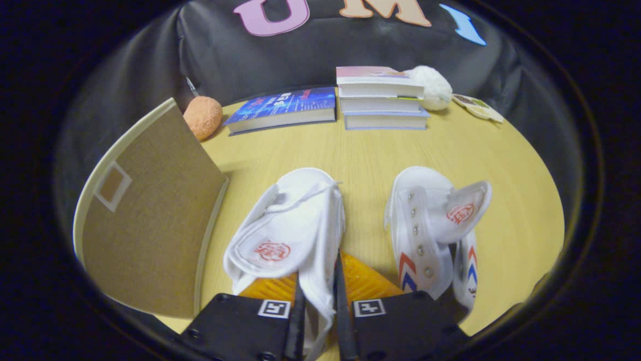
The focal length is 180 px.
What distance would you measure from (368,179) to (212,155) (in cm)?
31.7

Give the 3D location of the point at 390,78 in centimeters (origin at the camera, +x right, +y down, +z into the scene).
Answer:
(13.7, -23.2, 27.8)

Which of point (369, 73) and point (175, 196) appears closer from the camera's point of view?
point (175, 196)

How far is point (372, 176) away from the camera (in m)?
0.234

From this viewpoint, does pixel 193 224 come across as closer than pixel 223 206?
Yes

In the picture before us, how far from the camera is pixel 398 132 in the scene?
0.302m

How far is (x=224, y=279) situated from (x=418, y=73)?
0.540 meters

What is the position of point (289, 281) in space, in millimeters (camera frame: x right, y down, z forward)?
(-19, 70, 92)

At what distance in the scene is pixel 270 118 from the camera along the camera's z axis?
13.76 inches

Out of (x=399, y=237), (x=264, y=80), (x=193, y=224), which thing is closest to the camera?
(x=399, y=237)

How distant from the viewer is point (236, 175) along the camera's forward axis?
0.903 ft

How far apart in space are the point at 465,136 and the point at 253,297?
0.434 m

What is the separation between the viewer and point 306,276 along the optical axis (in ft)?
0.307

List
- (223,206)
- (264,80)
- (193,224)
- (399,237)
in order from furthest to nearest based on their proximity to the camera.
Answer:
(264,80), (223,206), (193,224), (399,237)

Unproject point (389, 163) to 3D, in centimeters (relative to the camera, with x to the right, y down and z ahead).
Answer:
(10.2, -3.0, 24.8)

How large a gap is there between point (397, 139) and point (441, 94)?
0.623 ft

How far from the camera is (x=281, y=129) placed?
35.6cm

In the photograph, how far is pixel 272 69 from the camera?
0.554 metres

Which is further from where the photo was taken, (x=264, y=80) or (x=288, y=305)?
(x=264, y=80)

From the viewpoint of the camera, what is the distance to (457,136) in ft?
0.901

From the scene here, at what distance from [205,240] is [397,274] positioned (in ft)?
0.752

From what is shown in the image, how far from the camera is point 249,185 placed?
10.04 inches

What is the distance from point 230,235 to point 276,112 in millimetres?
284
